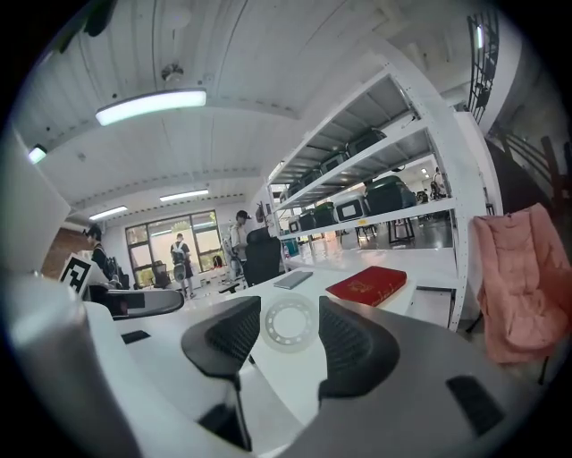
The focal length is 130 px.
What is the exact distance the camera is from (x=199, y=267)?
14.709ft

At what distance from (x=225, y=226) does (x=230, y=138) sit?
348.5cm

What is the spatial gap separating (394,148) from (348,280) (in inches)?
37.81

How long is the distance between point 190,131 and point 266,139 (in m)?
1.41

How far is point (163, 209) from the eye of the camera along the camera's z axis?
3873 millimetres

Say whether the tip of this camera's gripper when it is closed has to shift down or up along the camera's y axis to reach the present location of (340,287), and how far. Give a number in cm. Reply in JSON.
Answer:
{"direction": "down", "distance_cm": 16.5}

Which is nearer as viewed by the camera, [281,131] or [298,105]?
[298,105]

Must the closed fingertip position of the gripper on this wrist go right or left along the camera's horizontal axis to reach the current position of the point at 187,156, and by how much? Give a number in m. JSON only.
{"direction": "left", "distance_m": 2.004}

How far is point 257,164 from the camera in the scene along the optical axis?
3.30m

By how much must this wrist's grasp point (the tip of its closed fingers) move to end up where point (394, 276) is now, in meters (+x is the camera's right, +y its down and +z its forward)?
(0.410, 0.120, 0.309)

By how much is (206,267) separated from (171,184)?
127.13 inches

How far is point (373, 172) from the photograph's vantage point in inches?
46.43

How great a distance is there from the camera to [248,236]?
1.56 m

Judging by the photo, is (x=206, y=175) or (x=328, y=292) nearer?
(x=328, y=292)

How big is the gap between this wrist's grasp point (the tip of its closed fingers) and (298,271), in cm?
89.2

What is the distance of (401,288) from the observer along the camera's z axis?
1.295 ft

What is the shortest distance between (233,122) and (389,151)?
2231 mm

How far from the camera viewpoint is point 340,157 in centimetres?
106.8

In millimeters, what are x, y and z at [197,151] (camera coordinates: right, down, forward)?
(-1755, -1554, 2142)

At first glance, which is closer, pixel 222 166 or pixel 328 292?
pixel 328 292

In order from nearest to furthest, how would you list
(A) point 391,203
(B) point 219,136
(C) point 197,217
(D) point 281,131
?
(A) point 391,203 < (B) point 219,136 < (D) point 281,131 < (C) point 197,217

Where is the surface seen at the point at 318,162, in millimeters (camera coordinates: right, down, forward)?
(433, -952, 1736)

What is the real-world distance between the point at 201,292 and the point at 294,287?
4.01 m

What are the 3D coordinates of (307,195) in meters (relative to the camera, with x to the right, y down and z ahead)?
(0.243, -0.440, 1.639)

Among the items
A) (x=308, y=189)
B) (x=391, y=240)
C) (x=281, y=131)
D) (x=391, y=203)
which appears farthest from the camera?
(x=391, y=240)

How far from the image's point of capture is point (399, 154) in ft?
2.67

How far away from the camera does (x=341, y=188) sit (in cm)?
157.5
